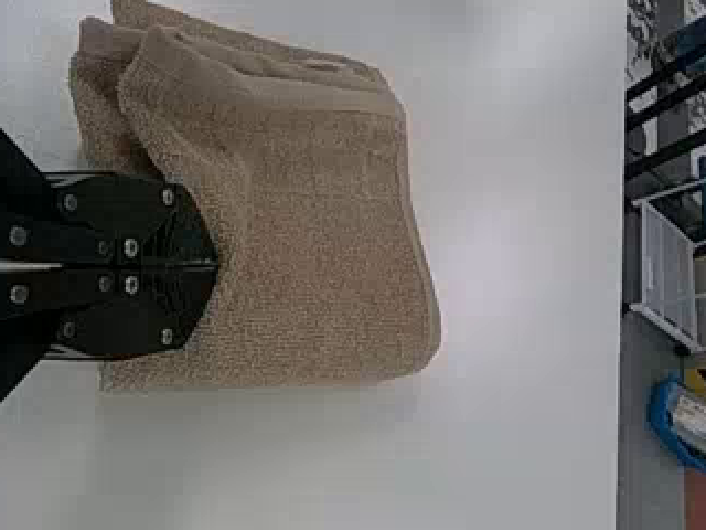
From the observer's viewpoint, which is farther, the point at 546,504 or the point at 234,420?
the point at 546,504

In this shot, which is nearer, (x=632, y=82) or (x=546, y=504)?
(x=546, y=504)

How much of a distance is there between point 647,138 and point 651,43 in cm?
90.4

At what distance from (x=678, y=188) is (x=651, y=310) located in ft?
1.831

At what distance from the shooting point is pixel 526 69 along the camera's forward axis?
0.482 meters

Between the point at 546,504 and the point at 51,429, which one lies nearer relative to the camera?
the point at 51,429

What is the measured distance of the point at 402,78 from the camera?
382 millimetres

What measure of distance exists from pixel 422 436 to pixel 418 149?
20.8 cm

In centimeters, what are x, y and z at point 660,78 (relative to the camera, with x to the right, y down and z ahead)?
(122.2, -74.1, 182.6)

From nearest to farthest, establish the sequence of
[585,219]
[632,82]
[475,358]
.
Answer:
[475,358] → [585,219] → [632,82]

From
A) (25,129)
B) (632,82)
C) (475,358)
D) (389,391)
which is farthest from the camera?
(632,82)

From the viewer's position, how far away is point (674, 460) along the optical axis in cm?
171.4

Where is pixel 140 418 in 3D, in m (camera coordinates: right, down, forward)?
(-0.097, 0.070, 0.223)

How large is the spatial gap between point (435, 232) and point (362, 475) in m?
0.173

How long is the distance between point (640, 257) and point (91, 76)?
2105mm

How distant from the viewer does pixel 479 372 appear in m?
0.332

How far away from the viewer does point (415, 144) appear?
1.206 ft

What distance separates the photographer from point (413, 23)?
1.351 ft

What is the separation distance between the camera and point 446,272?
0.344 metres

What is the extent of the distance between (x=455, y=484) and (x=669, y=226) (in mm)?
2240

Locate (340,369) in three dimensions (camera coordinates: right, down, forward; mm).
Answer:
(-6, 54, 247)

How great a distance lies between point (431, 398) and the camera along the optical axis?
306mm

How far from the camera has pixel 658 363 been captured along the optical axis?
1852mm
